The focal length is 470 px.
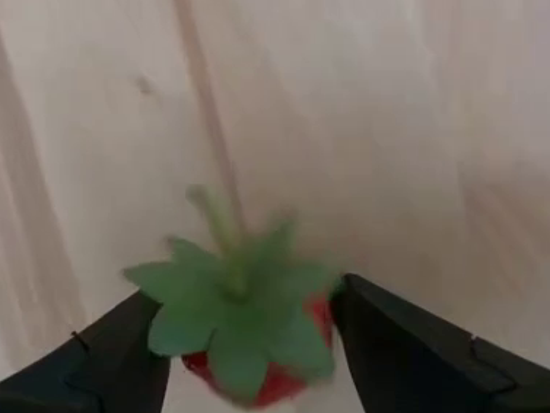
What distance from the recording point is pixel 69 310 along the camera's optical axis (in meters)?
0.102

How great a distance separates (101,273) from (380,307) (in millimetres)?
59

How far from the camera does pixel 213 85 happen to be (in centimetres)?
9.3

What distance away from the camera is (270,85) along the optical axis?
9.3 cm

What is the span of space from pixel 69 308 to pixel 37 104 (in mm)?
46

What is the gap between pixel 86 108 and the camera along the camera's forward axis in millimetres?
94

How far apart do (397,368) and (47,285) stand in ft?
0.247

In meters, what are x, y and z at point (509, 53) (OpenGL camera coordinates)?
(0.042, 0.028, -0.092)

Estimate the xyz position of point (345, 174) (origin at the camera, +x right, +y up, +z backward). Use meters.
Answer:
(0.013, 0.006, -0.097)

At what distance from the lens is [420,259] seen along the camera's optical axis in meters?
0.100

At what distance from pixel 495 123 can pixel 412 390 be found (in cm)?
5.2

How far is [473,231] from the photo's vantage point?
0.325ft

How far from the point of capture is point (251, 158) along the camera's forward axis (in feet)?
0.315

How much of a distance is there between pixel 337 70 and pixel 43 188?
66 millimetres

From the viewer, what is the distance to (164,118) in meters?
0.094

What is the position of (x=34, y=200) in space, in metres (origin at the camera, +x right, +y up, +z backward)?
(-0.053, 0.001, -0.097)

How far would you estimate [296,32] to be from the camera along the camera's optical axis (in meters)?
0.091
